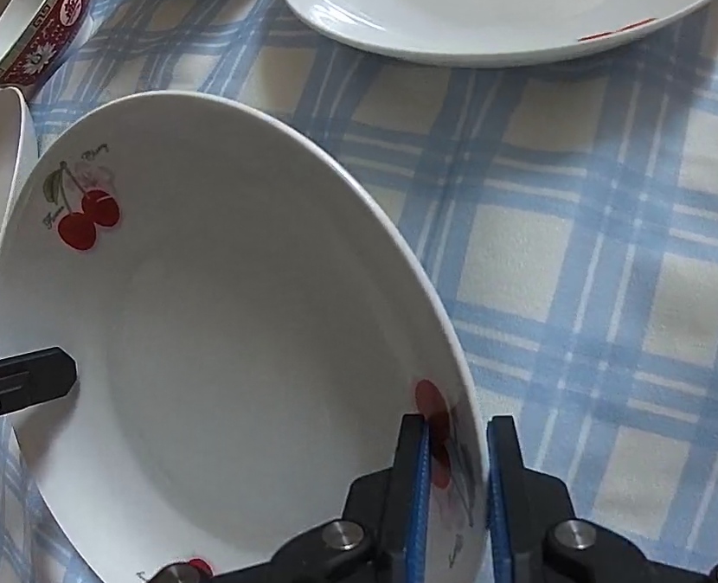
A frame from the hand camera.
Query: Need depth of the point at (473, 406) from the camera.
Result: ~10.1 cm
Query: Could you estimate how far the point at (282, 360) is from the camera?
Result: ~15.2 cm
Query: Please report the distance between the lens and the point at (47, 159).
Result: ~14.1 cm
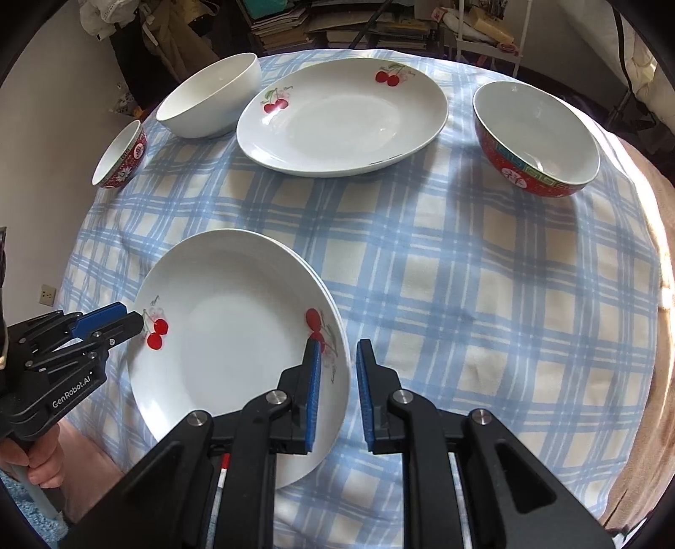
Query: Need depth of the point at (292, 346) from the camera.
Result: ~13.6 cm
Query: Could you estimate how far the point at (384, 336) is from the camera?
Result: ~15.7 cm
Query: Please report the distance between the lens and the point at (487, 458).
Result: ~4.7 cm
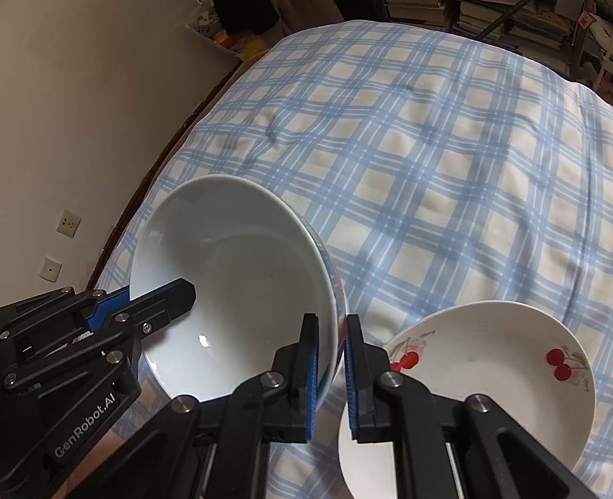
Query: Need depth of the point at (390, 124) from the camera.
Result: ~25.7 cm
Query: Could you estimate how far the point at (111, 360) is from the camera?
Result: ~8.2 cm
Query: Please report the distance between the lens and the point at (298, 17).
Result: ~77.7 cm
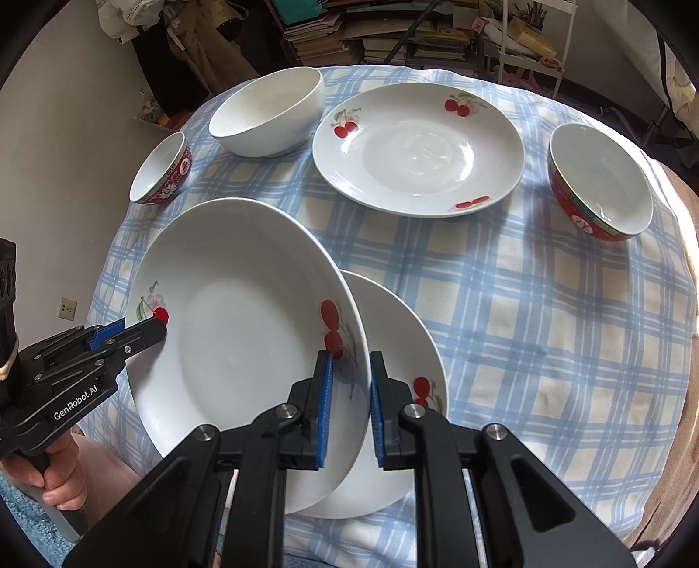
Query: Need depth of the point at (240, 71) from the camera.
Result: ~69.5 cm
Query: Could you estimate how far the point at (501, 131) is from the camera?
Result: ~18.7 cm
Query: Please report the distance between the lens and the point at (230, 217).
Result: ~13.6 cm
